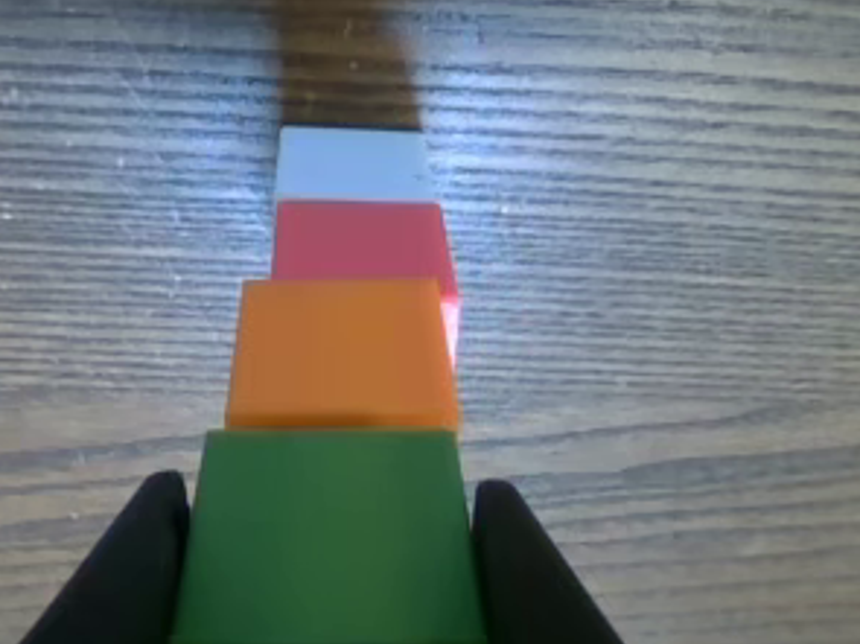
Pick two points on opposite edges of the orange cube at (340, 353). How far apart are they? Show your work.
Real span ~ 2.3 cm
Opposite edges: (235, 352), (448, 355)
Apparent span = sqrt((448 - 235)**2 + (355 - 352)**2) = 213 px
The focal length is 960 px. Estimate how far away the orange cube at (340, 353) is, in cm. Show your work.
Distance = focal length * real span / apparent span = 960 * 2.3 / 213 = 10.4 cm
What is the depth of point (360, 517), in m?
0.09
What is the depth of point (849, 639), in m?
0.24
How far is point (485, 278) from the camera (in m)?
0.19
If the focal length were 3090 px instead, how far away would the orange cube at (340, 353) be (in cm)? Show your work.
Distance = focal length * real span / apparent span = 3090 * 2.3 / 213 = 33.4 cm
